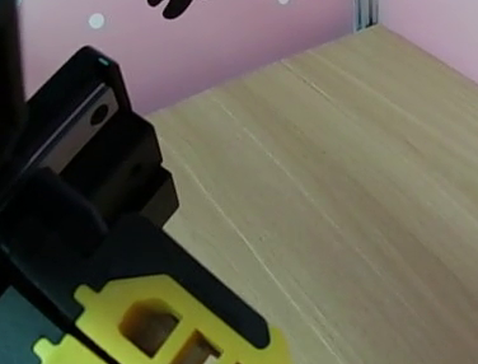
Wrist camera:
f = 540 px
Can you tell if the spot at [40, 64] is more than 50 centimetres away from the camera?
yes

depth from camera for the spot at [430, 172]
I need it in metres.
0.605

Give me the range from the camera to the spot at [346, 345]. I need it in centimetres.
46.0

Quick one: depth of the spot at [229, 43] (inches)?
32.8

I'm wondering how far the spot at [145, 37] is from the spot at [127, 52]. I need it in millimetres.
34

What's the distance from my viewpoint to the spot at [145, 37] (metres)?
0.758

